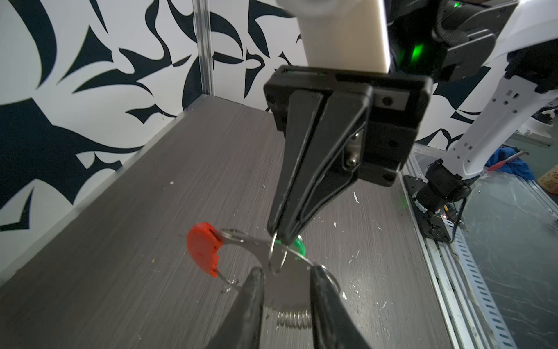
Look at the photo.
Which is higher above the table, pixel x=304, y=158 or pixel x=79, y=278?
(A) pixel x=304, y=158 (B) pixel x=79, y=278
(A)
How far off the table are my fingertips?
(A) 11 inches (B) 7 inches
(A)
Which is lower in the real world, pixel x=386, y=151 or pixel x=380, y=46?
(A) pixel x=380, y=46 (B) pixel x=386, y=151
(B)
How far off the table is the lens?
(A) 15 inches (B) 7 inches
(A)
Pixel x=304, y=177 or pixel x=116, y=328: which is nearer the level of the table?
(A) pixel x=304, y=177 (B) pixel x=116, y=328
(B)
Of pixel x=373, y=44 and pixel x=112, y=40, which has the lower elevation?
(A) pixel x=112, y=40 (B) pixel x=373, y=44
(A)
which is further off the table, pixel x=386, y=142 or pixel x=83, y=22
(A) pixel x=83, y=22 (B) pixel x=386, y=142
(B)
